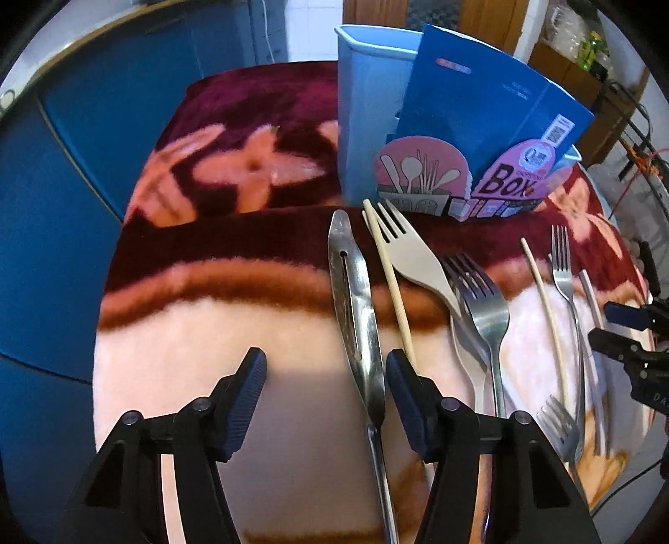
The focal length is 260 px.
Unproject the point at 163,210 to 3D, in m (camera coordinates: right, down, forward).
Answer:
(-0.141, -0.065, 0.181)

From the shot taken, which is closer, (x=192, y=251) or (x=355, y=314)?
(x=355, y=314)

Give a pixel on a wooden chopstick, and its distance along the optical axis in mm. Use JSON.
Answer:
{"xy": [393, 280], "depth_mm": 128}

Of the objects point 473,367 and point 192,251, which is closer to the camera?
point 473,367

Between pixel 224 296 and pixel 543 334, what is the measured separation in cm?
20.0

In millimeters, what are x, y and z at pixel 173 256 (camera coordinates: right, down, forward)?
(-100, -19, 144)

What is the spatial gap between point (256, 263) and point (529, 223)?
212 millimetres

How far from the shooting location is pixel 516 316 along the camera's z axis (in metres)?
0.129

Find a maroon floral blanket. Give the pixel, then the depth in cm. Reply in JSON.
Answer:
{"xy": [234, 293], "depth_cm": 13.5}

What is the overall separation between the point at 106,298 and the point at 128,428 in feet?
0.416

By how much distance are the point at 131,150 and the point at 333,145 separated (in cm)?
54.0

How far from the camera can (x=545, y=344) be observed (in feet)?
0.398

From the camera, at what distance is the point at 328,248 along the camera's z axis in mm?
139

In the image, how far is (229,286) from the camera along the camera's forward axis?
0.136 metres

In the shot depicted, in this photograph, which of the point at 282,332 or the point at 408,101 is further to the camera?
the point at 282,332

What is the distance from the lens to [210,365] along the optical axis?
119mm

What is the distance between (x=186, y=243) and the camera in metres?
0.148

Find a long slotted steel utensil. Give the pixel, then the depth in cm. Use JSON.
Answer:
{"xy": [356, 309], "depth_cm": 11.5}

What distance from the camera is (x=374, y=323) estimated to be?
11.3cm

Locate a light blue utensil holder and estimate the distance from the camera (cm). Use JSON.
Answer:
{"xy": [363, 125], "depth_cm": 10.7}

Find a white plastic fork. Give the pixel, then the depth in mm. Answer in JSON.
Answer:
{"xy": [413, 250], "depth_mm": 139}

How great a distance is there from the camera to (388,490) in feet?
0.307
